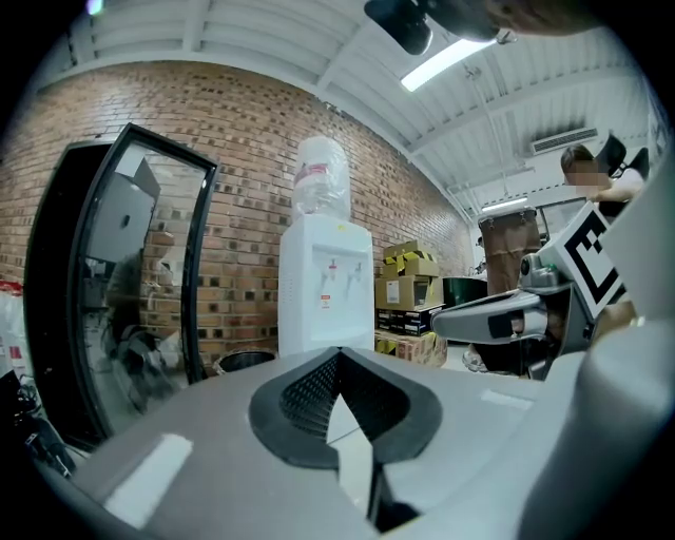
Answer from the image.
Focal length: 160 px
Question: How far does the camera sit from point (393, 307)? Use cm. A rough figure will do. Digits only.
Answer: 103

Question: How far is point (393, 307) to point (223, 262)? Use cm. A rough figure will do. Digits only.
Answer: 104

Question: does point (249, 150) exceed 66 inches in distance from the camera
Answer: nope

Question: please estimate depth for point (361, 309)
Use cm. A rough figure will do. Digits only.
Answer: 58

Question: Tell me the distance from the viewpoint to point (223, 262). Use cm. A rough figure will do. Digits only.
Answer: 65

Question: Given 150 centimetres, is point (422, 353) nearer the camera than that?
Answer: yep

